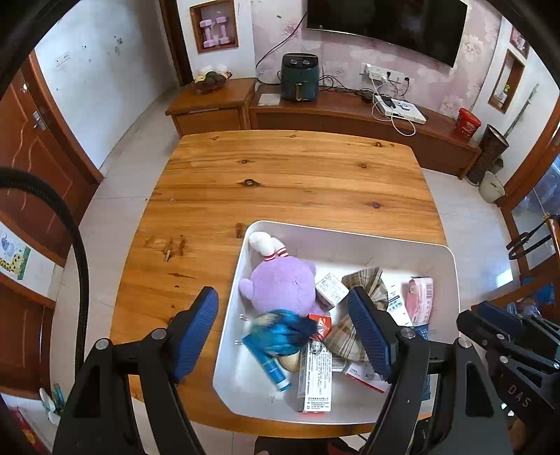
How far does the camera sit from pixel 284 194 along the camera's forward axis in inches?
14.96

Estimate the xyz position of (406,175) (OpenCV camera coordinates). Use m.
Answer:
(0.286, -0.131, 0.406)

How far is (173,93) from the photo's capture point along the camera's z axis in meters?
2.030

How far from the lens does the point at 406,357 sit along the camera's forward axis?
2.57 inches

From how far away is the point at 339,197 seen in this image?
374 mm

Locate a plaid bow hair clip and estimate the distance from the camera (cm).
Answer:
(364, 280), 24.9 cm

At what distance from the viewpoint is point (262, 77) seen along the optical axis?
115.5 cm

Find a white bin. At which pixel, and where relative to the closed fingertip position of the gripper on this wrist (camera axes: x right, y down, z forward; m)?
(350, 235), offset (0.089, -0.033, 0.123)

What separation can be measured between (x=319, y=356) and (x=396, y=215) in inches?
11.07

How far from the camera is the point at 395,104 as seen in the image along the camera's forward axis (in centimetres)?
102.9

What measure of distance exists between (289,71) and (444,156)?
1122 mm

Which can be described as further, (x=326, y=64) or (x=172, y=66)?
(x=172, y=66)

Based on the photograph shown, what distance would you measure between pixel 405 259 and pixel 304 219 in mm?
174

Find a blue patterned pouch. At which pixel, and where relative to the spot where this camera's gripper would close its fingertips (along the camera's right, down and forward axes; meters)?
(284, 333), offset (0.006, 0.071, 0.082)

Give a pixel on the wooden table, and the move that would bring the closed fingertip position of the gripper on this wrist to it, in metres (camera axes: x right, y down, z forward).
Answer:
(291, 175), offset (0.025, -0.147, 0.273)

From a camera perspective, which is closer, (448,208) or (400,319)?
(400,319)

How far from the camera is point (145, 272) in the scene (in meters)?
0.304

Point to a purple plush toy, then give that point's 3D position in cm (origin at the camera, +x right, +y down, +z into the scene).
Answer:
(284, 284), at (0.6, 5.4, 22.6)

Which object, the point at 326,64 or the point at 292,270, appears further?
the point at 326,64

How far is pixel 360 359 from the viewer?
0.195 metres

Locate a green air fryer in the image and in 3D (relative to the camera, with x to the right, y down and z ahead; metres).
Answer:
(299,77), at (0.114, -0.832, 0.919)

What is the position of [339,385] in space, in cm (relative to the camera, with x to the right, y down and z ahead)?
(8.0, 19.7, 22.0)

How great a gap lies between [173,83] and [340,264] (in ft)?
10.092
